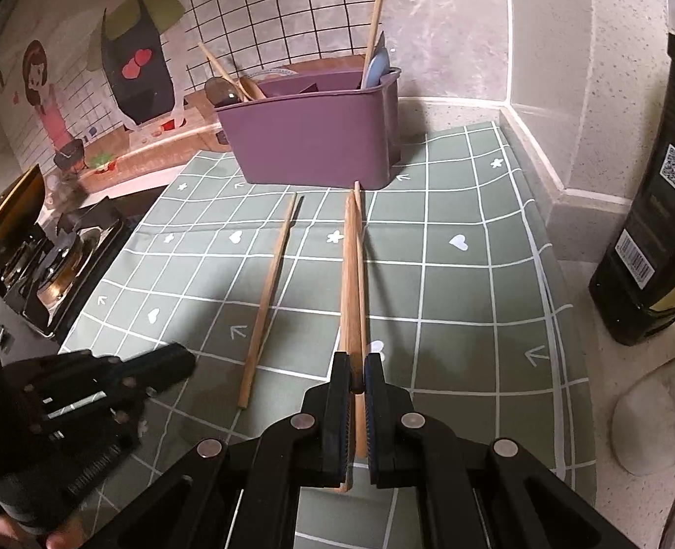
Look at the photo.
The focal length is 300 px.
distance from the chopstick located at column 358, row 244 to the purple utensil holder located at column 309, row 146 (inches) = 4.6
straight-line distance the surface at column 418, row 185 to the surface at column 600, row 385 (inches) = 9.2
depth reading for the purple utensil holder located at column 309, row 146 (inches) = 10.7
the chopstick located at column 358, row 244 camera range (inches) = 9.1
